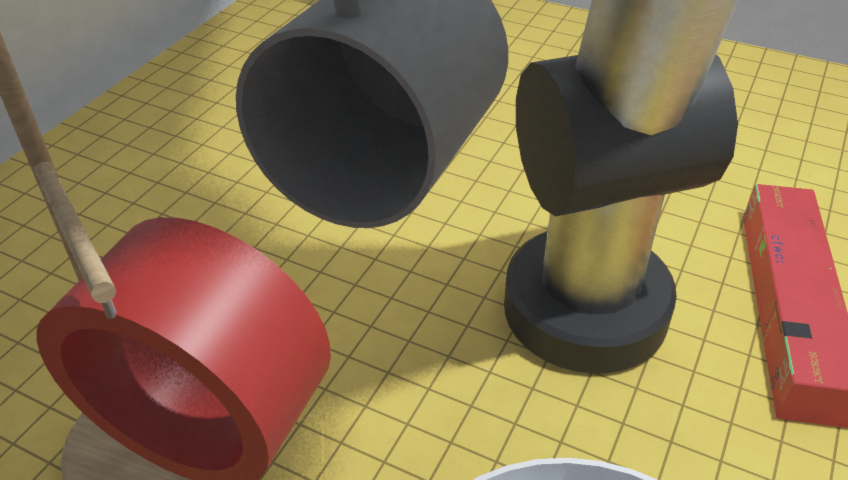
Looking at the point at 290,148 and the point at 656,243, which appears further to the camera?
the point at 656,243

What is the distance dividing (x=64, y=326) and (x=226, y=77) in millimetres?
575

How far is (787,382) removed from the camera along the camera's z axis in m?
0.500

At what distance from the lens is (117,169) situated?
70.9 cm

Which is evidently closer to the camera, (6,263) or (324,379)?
(324,379)

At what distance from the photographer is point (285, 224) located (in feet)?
2.145

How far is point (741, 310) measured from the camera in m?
0.582

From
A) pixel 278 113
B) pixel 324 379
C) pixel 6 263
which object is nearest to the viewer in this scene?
pixel 278 113

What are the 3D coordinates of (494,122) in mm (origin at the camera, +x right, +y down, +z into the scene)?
(65, -109, 756)

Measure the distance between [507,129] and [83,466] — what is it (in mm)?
452

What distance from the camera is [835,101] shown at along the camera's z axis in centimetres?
77.7

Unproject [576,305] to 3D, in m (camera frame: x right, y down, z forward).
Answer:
(0.100, 0.043, 0.533)

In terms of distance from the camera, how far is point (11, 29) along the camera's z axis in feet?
2.444

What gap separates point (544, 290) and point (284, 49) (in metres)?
0.268

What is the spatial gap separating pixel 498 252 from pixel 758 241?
0.192m

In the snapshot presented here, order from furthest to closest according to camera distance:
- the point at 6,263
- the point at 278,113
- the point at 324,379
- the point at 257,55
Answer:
the point at 6,263 → the point at 324,379 → the point at 278,113 → the point at 257,55

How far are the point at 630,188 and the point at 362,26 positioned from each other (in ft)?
0.663

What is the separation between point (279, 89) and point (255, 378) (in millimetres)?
149

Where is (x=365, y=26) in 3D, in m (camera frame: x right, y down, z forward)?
(-0.022, -0.081, 0.310)

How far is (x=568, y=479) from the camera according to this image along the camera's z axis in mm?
421

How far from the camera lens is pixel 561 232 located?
0.505 metres

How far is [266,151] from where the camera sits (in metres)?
0.360

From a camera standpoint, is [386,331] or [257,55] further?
[386,331]
